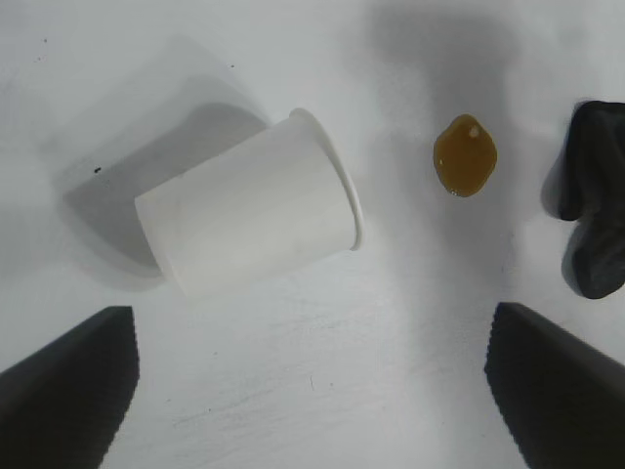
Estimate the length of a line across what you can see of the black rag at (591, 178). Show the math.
Real size ~ 13.0 cm
Edge pixels: (591, 101), (591, 298)
Apparent size = 298 - 101 = 197 px
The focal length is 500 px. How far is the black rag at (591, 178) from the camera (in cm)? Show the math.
Distance = focal length * real size / apparent size = 500 * 13.0 / 197 = 33.0 cm
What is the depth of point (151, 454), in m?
0.237
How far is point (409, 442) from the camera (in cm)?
30.1
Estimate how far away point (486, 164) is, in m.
0.301
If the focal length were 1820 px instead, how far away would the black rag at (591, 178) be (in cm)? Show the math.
Distance = focal length * real size / apparent size = 1820 * 13.0 / 197 = 120.1 cm
